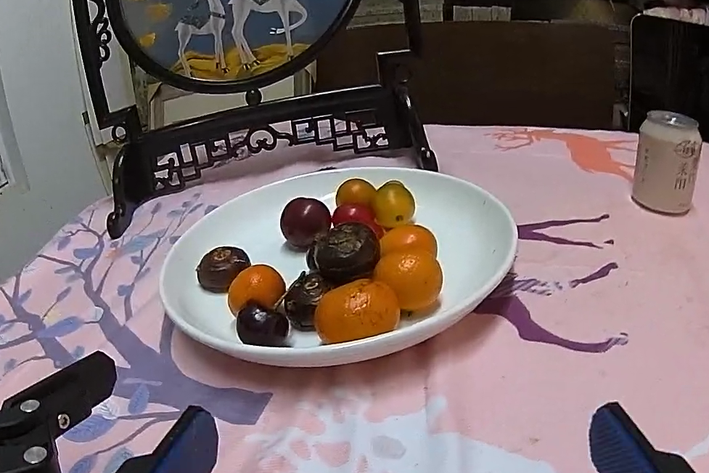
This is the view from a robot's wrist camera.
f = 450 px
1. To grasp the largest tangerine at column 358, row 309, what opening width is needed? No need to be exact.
The width across the largest tangerine at column 358, row 309 works out to 3 cm.
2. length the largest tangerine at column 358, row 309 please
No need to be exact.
In the real world, the longest dimension of the largest tangerine at column 358, row 309 is about 5 cm.
